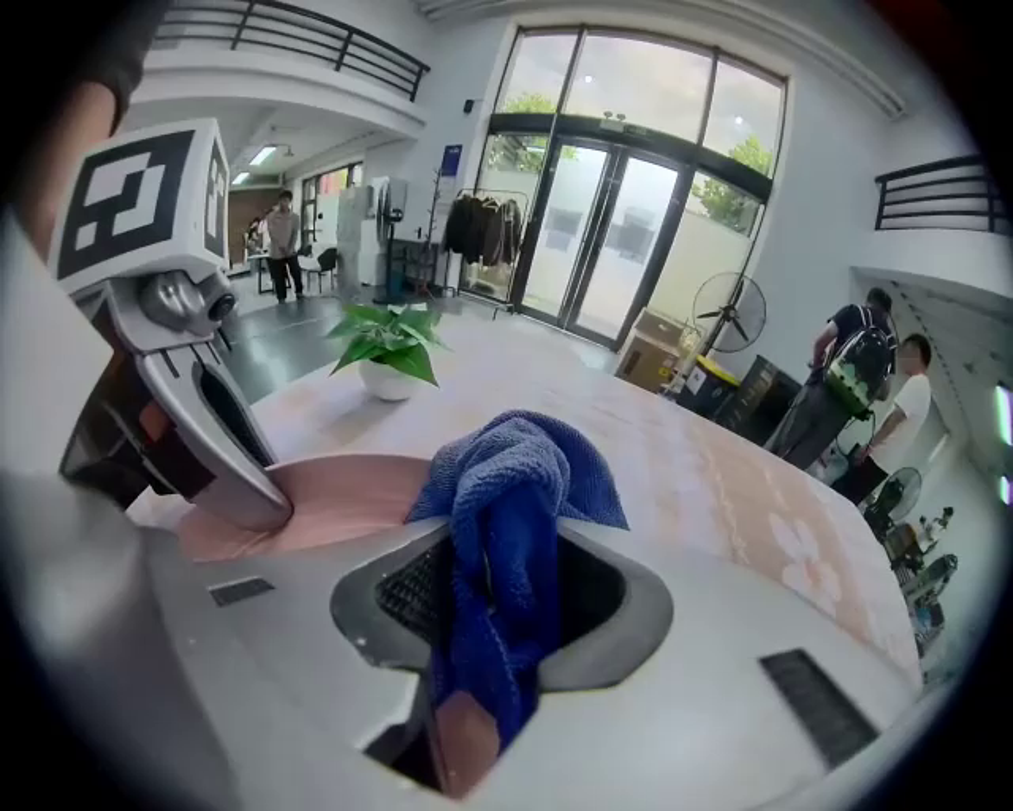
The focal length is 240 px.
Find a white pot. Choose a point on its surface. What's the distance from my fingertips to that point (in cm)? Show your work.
Where the fingertips would meet: pixel (490, 513), depth: about 10.7 cm
White pot: pixel (388, 384), depth: about 19.8 cm
Ahead = object depth - fingertip depth = 19.8 - 10.7 = 9.1 cm
Right of the fingertips: about -9.5 cm
Down from the fingertips: about -6.8 cm
Distance = sqrt(ahead^2 + right^2 + down^2) = sqrt(9.1^2 + (-9.5)^2 + (-6.8)^2) = 14.8 cm
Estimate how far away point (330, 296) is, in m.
2.754
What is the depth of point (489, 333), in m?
0.412
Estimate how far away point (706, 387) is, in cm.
182.8
